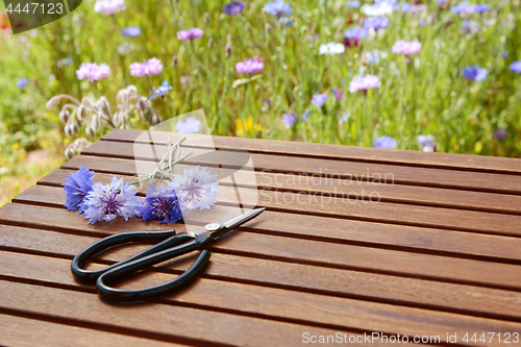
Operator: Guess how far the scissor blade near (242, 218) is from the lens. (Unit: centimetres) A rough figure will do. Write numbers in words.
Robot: fifty-eight centimetres
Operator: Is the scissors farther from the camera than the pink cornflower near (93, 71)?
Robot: no
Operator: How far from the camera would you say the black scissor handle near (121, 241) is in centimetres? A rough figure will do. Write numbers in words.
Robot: fifty-six centimetres
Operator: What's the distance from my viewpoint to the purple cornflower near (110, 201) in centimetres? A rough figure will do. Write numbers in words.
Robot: sixty centimetres
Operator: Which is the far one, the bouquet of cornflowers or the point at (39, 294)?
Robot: the bouquet of cornflowers
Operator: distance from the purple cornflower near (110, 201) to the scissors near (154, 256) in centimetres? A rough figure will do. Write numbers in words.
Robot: nine centimetres
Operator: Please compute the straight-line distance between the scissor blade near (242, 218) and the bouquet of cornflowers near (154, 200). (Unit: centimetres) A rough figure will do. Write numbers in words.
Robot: eight centimetres
